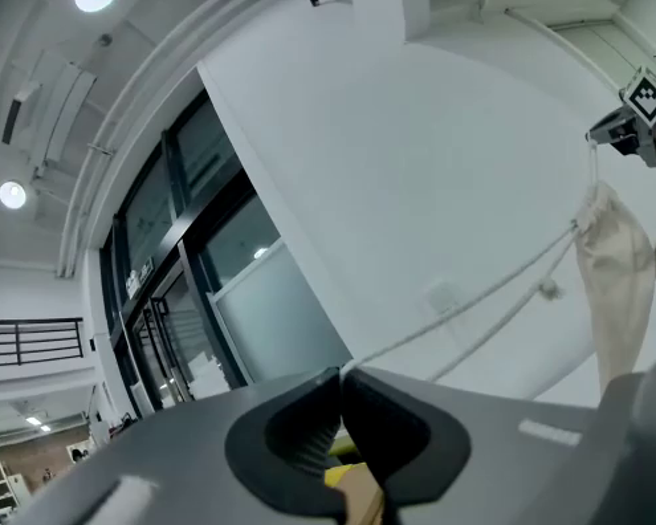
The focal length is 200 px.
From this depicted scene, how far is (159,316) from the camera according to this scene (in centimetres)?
163.9

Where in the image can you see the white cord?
[480, 301]

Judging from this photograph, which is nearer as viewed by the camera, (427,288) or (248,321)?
(427,288)

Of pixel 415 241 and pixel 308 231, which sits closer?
pixel 415 241

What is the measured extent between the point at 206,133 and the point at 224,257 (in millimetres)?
1686

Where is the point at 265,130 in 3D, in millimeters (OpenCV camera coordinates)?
(-350, -729, 978)

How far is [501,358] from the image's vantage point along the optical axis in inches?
19.96

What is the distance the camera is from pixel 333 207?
78.5 cm

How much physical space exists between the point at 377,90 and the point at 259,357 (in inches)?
67.22

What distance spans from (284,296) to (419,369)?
872 mm

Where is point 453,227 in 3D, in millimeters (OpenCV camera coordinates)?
(440, -127, 621)

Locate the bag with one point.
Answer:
(612, 272)

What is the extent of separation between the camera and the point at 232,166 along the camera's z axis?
1.34m

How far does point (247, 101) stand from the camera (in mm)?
1090

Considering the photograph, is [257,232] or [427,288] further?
[257,232]

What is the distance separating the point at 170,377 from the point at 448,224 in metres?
2.43

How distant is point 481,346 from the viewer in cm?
54.3

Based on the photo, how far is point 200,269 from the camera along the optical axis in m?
1.51

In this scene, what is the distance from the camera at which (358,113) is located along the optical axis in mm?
796
